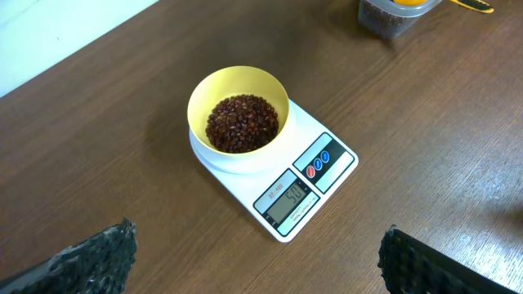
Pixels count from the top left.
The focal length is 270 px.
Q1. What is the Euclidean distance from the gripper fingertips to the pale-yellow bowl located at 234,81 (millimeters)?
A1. That's about 280 mm.

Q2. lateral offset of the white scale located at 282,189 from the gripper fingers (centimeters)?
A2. About 2.6 cm right.

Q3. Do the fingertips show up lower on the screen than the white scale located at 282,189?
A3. Yes.

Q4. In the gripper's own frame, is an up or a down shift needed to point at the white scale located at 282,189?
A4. It's down in the gripper's frame.

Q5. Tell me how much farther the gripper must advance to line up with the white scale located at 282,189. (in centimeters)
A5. 20.6 cm ahead.

